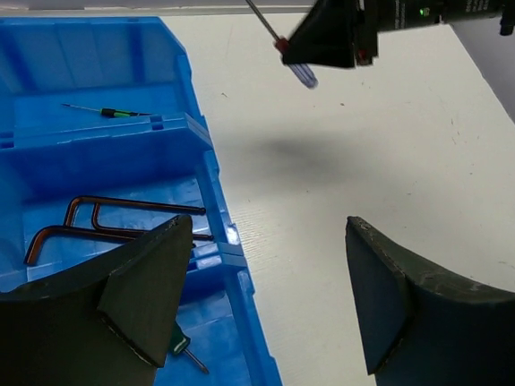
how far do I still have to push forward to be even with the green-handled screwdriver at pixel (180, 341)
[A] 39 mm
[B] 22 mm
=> B
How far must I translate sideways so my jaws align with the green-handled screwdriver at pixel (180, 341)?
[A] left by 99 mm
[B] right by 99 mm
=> A
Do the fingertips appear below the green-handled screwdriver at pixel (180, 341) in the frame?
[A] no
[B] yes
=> A
